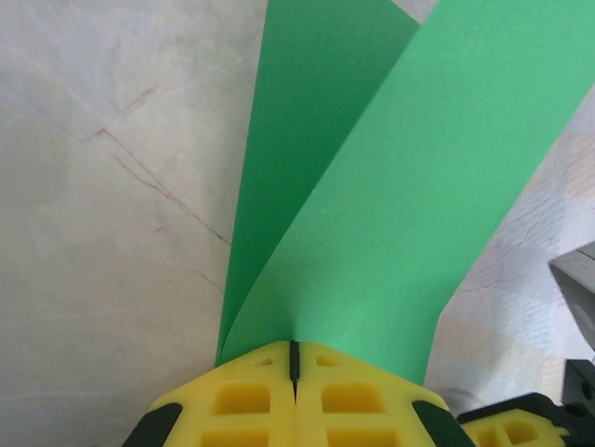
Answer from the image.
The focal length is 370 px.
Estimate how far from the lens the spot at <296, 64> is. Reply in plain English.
Seen from the camera, the spot at <296, 64> lies at a depth of 7.9 centimeters.

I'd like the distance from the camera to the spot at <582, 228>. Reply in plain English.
Relative to the camera, the spot at <582, 228> sits at a depth of 29.1 centimeters.

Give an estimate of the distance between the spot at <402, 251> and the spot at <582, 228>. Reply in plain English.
As the crow flies, the spot at <402, 251> to the spot at <582, 228> is 26.6 centimeters.

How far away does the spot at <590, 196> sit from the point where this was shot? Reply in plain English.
The estimated depth of the spot at <590, 196> from the camera is 29.3 centimeters.

